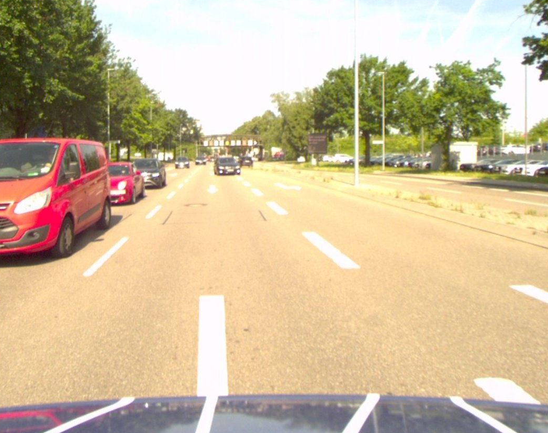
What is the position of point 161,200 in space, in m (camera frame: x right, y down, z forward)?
(-4.37, -0.62, 17.83)

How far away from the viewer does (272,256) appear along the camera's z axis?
26.2 feet

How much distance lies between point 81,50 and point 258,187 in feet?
56.2

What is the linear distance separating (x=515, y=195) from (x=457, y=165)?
81.0 ft

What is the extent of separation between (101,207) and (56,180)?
2499 mm

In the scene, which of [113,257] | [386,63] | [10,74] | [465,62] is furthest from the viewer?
[386,63]

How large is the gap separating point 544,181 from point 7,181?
27.9 meters

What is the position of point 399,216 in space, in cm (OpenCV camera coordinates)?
(297, -5, 1234)

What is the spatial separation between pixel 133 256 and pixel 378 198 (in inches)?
361

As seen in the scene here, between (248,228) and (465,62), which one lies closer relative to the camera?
(248,228)

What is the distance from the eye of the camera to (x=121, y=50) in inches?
2011

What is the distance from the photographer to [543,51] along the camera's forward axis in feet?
67.3

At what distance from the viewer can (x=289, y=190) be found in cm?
2113

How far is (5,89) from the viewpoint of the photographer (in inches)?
863

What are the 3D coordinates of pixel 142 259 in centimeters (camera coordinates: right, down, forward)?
(-220, 70, 776)

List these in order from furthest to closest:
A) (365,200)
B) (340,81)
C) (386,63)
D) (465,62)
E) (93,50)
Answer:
1. (386,63)
2. (340,81)
3. (465,62)
4. (93,50)
5. (365,200)

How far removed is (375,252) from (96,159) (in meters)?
5.70

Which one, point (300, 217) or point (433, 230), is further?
point (300, 217)

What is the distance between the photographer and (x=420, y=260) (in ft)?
24.8

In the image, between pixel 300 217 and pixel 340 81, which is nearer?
pixel 300 217

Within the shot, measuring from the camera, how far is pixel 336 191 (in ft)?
64.4

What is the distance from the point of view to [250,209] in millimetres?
14464

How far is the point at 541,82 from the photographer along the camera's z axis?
21291 millimetres
